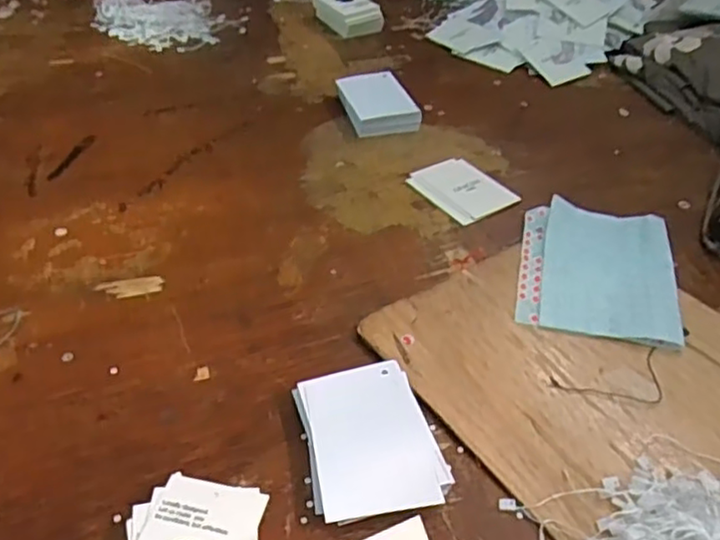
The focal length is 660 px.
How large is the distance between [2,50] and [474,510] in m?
0.843

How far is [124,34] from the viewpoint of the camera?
905 mm

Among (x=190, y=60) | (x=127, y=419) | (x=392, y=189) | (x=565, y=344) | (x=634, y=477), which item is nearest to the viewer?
(x=634, y=477)

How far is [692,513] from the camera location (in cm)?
36.7

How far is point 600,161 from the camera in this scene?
69.4 cm

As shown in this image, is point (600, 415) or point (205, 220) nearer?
point (600, 415)

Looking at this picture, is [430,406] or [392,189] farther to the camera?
[392,189]

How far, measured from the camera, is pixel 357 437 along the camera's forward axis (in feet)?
1.360

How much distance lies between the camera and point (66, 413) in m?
0.452

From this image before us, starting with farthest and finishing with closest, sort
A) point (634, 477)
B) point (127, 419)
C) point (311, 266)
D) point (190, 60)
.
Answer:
point (190, 60), point (311, 266), point (127, 419), point (634, 477)

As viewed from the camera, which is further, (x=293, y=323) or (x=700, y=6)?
(x=700, y=6)

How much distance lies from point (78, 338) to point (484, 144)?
45.8 cm

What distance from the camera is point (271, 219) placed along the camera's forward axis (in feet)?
2.027

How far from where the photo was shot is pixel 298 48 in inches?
35.50

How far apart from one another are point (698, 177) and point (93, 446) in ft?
2.007

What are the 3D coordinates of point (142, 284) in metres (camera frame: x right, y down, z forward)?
(-0.182, 0.012, 0.548)

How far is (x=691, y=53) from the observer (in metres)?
0.817

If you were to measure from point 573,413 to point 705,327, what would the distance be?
144mm

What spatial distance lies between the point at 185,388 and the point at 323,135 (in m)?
0.362

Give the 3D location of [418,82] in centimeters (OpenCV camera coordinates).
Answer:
(7.3, -23.7, 83.0)

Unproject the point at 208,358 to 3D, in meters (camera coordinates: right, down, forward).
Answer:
(-0.113, 0.066, 0.489)

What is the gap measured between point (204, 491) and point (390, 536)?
0.141 meters

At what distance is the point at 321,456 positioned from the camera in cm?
40.3
